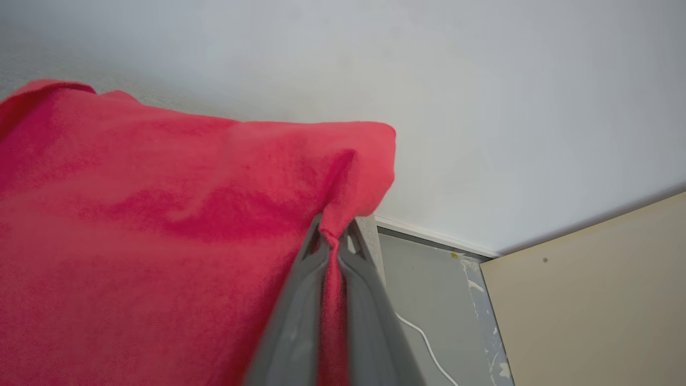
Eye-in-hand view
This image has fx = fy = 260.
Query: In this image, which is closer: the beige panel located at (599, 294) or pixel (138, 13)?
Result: pixel (138, 13)
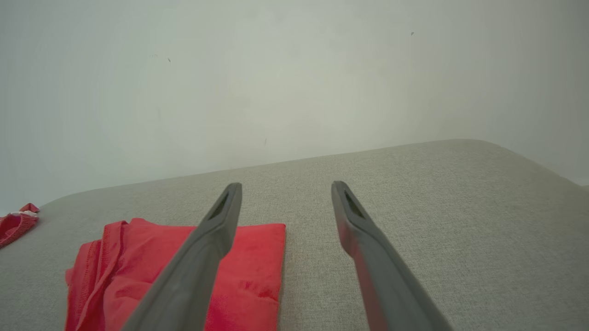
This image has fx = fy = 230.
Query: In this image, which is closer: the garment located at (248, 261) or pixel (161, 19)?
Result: the garment located at (248, 261)
